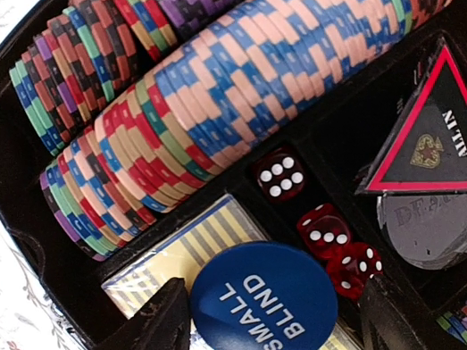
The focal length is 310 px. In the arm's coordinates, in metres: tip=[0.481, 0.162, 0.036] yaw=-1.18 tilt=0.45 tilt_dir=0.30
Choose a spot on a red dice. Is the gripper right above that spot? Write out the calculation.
Red dice: pixel (322, 228)
Where the gripper would land: (276, 292)
Error right in the image ≈ 0.017 m
Error up in the image ≈ 0.020 m
Image right, in the arm's axes = (cos(yaw), sin(yaw)) = (cos(-1.18), sin(-1.18)) = (0.381, -0.925)
Image up, in the arm's axes = (-sin(yaw), cos(yaw)) = (0.925, 0.381)
Move = error right · image right + error up · image up = 0.017 · (0.381, -0.925) + 0.020 · (0.925, 0.381) = (0.025, -0.008) m
Target = tip + move = (0.481, 0.162) + (0.025, -0.008) = (0.506, 0.154) m
Length of the move = √(0.025² + (-0.008)²) = 0.026 m
Lined up (within 0.02 m)? 0.026 ≥ 0.02, so no
